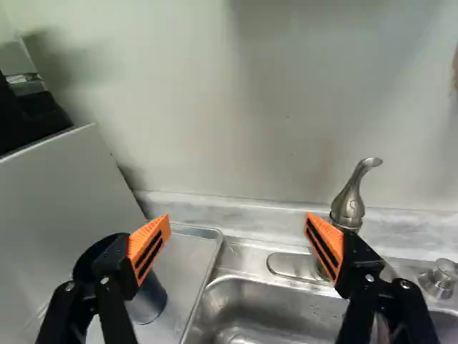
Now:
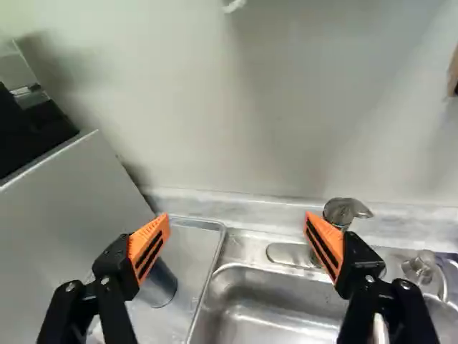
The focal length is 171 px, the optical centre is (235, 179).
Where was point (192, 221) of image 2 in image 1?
[187, 229]
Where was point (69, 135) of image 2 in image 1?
[62, 127]
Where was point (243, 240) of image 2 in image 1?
[242, 250]
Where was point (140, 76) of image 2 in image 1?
[141, 71]
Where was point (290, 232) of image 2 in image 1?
[293, 241]
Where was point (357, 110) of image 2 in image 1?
[362, 105]
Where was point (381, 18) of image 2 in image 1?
[383, 10]
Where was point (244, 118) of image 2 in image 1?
[245, 115]
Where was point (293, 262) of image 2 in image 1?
[296, 274]
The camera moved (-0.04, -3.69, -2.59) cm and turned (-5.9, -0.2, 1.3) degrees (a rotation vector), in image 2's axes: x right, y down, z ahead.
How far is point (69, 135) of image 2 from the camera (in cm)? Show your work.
Same point in image 1: (62, 127)
Lens distortion: small
With the camera's turn undone = (62, 127) rotated by (5.9, 0.2, -1.3) degrees = (56, 111)
Parallax in y = 111 − 135 = -24 px
Pixels from centre = 111 − 179 = -68 px
Depth = (focal length × move down − pixels from centre × move ahead) / parallax = (171 × (-3.69) − (-68) × (-2.59)) / (-24) = (-630.99 − 176.12) / (-24) = -807.11 / (-24) = 33.6 cm
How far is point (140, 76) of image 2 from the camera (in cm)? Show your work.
Same point in image 1: (141, 71)
Lens distortion: small
With the camera's turn undone = (141, 71) rotated by (5.9, 0.2, -1.3) degrees = (132, 47)
Parallax in y = 47 − 76 = -29 px
Pixels from centre = 47 − 179 = -132 px
Depth = (focal length × move down − pixels from centre × move ahead) / parallax = (171 × (-3.69) − (-132) × (-2.59)) / (-29) = (-630.99 − 341.88) / (-29) = -972.87 / (-29) = 33.5 cm
